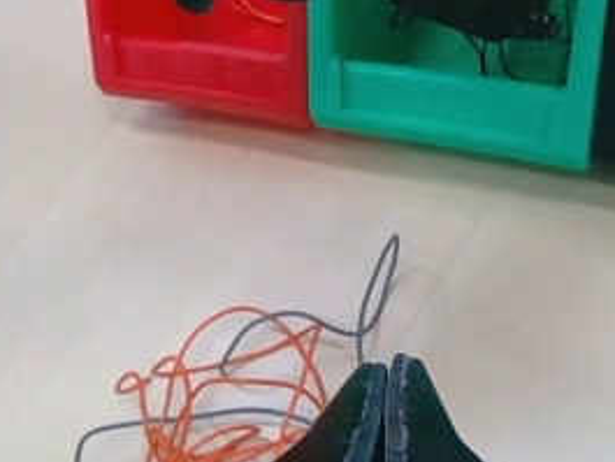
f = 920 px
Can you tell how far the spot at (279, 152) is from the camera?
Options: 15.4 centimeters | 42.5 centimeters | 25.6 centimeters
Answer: 42.5 centimeters
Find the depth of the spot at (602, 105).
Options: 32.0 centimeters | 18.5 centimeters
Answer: 32.0 centimeters
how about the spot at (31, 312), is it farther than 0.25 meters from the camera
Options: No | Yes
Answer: Yes
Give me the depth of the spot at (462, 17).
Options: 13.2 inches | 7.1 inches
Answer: 13.2 inches
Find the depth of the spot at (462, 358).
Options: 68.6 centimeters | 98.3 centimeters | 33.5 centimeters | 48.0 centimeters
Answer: 33.5 centimeters
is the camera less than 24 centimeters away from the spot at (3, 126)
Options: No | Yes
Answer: No
